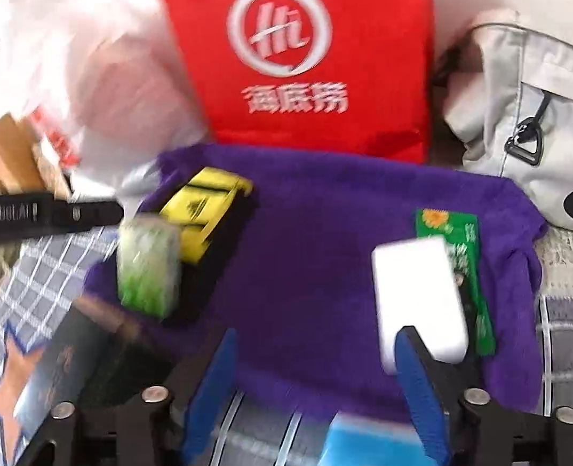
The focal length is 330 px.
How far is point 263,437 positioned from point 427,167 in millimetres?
244

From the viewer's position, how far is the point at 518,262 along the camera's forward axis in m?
0.185

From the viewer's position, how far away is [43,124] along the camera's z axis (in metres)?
0.277

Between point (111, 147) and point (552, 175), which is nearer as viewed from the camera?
point (552, 175)

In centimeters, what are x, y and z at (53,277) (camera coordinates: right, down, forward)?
(-28.5, 5.0, 32.5)

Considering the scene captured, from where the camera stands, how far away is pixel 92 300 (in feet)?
0.676

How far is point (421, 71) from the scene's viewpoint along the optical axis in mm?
214

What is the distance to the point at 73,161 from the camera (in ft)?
1.040

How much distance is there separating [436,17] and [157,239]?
333 mm

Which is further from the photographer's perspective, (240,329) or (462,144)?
(462,144)

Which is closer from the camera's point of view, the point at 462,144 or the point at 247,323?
the point at 247,323

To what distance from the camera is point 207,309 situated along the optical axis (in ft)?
0.814

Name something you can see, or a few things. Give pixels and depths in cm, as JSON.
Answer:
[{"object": "green sachet", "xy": [463, 251], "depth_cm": 22.7}, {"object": "purple towel", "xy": [323, 257], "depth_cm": 25.9}, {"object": "white sponge block", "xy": [416, 294], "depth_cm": 18.1}, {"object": "red bag", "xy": [302, 39], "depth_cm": 22.6}, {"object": "green tissue pack", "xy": [148, 265], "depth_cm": 23.0}]

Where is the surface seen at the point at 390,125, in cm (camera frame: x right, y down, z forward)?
(8.6, -9.1, 25.7)

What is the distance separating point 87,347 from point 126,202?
239 mm

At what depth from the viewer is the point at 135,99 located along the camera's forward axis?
30.2cm

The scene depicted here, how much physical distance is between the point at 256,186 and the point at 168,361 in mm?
187

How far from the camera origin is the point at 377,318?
0.214 meters
